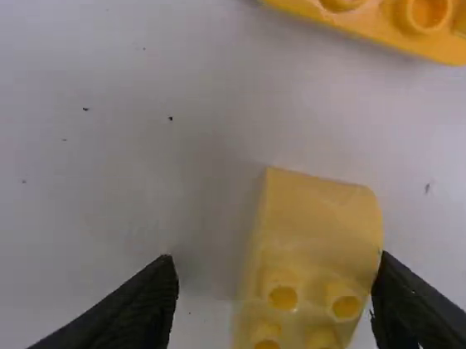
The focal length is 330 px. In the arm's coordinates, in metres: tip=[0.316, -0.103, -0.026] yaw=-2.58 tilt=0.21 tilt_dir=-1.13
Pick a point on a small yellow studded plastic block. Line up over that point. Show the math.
Small yellow studded plastic block: pixel (314, 232)
Going straight down, the gripper lands at: (274, 270)
Error right in the picture ≈ 0.009 m
Error up in the picture ≈ 0.020 m
Picture right, in the arm's axes = (cos(yaw), sin(yaw)) = (cos(-2.58), sin(-2.58)) = (-0.846, -0.533)
Picture up, in the arm's axes = (-sin(yaw), cos(yaw)) = (0.533, -0.846)
Move = error right × picture right + error up × picture up = 0.009 × (-0.846, -0.533) + 0.020 × (0.533, -0.846) = (0.003, -0.022) m
Goal = tip + move = (0.316, -0.103) + (0.003, -0.022) = (0.319, -0.125) m
Length of the move = √(0.003² + (-0.022)²) = 0.022 m
Lined up before the move (within 0.02 m)? 0.022 ≥ 0.02, so no
